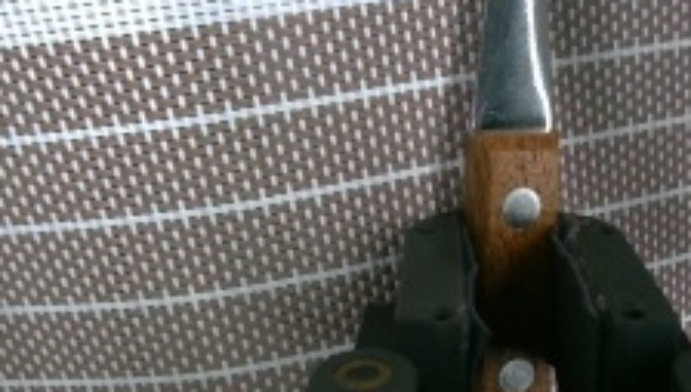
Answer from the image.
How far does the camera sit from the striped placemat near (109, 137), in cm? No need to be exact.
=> It's roughly 9 cm from the lens.
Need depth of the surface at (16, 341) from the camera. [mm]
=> Depth: 100 mm.
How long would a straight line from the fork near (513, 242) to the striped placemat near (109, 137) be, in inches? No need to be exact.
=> Just about 2 in.
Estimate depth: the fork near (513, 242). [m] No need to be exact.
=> Depth: 0.08 m.
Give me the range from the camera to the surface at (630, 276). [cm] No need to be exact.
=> Approximately 8 cm.
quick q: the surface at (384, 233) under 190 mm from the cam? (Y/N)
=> Y
